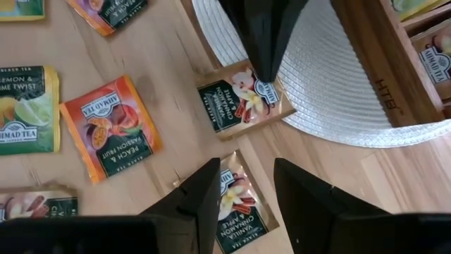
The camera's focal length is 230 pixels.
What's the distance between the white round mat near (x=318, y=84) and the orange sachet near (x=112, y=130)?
About 19.4 centimetres.
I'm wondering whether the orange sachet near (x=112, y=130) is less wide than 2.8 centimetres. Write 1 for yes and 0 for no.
0
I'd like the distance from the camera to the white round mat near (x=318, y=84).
About 22.1 centimetres.
